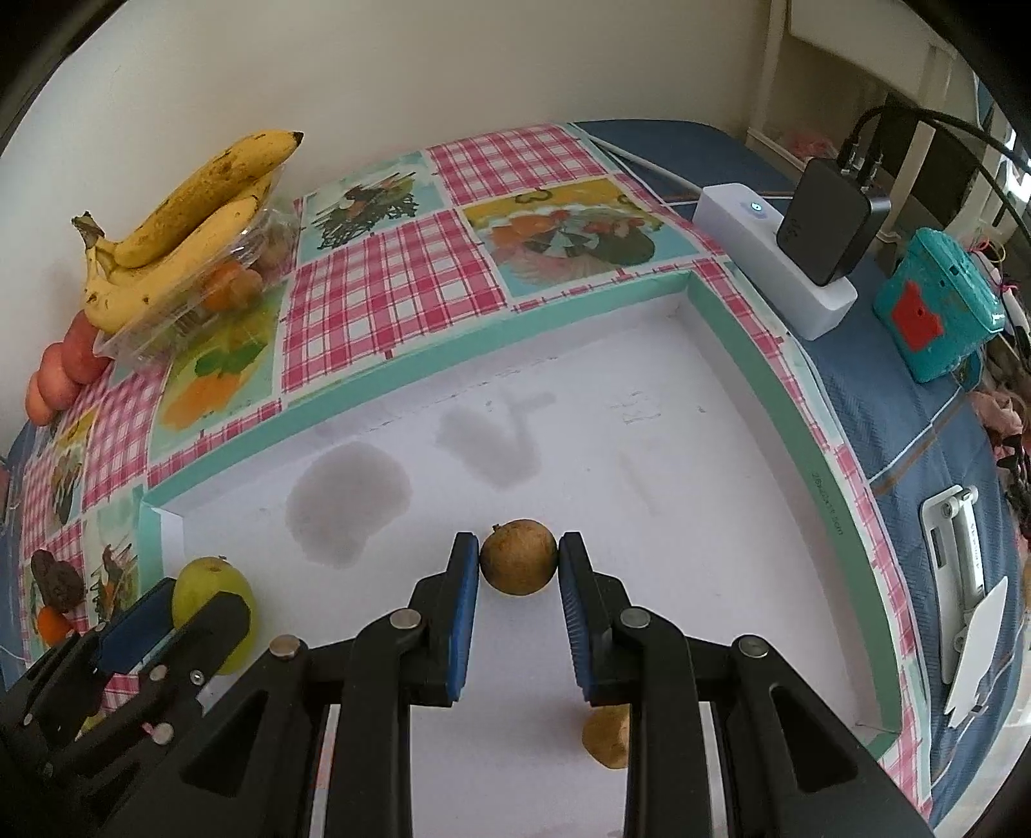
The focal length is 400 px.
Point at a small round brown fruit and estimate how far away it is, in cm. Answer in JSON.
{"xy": [517, 554], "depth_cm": 11.6}
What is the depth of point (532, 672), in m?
0.122
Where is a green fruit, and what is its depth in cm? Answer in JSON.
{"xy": [209, 574], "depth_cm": 11.2}
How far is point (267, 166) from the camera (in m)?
0.176
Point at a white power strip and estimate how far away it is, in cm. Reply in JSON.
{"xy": [732, 213], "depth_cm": 18.2}
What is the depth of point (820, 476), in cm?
11.6
